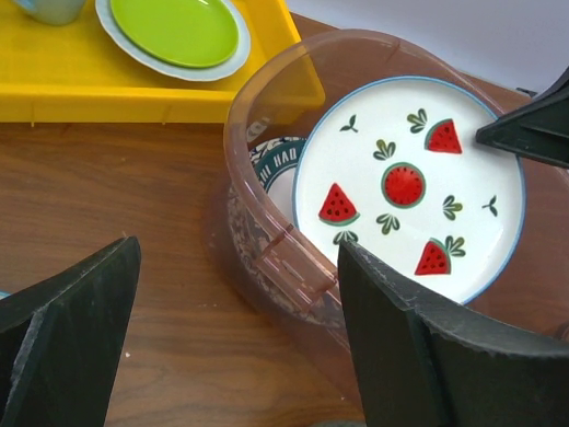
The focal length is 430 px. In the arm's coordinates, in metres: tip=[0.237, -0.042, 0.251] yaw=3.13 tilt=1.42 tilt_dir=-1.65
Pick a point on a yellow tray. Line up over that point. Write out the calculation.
Yellow tray: at (16, 70)
Going straight down, the gripper lands at: (125, 362)
Offset right in the image ≈ -0.147 m
Offset up in the image ≈ 0.254 m
Image right, in the arm's axes = (cos(yaw), sin(yaw)) = (cos(3.13), sin(3.13)) = (-1.000, 0.012)
Image up, in the arm's axes = (-sin(yaw), cos(yaw)) = (-0.012, -1.000)
Move = offset right · image right + offset up · image up = -0.147 · (-1.000, 0.012) + 0.254 · (-0.012, -1.000) = (0.144, -0.256) m
New position = tip + move = (0.237, -0.042) + (0.144, -0.256) = (0.381, -0.298) m
Distance to move = √(0.144² + (-0.256)²) = 0.294 m
Already lined up (within 0.02 m)? 0.294 ≥ 0.02, so no
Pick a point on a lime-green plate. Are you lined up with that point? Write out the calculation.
Lime-green plate: at (172, 15)
Going straight down, the gripper lands at: (125, 362)
Offset right in the image ≈ -0.012 m (measured in the arm's xy plane; from this camera angle, the point appears right of the landing spot)
Offset up in the image ≈ 0.368 m
Image right, in the arm's axes = (cos(yaw), sin(yaw)) = (cos(3.13), sin(3.13)) = (-1.000, 0.012)
Image up, in the arm's axes = (-sin(yaw), cos(yaw)) = (-0.012, -1.000)
Move = offset right · image right + offset up · image up = -0.012 · (-1.000, 0.012) + 0.368 · (-0.012, -1.000) = (0.008, -0.368) m
New position = tip + move = (0.237, -0.042) + (0.008, -0.368) = (0.245, -0.410) m
Distance to move = √(0.008² + (-0.368)²) = 0.368 m
Lined up (within 0.02 m)? 0.368 ≥ 0.02, so no
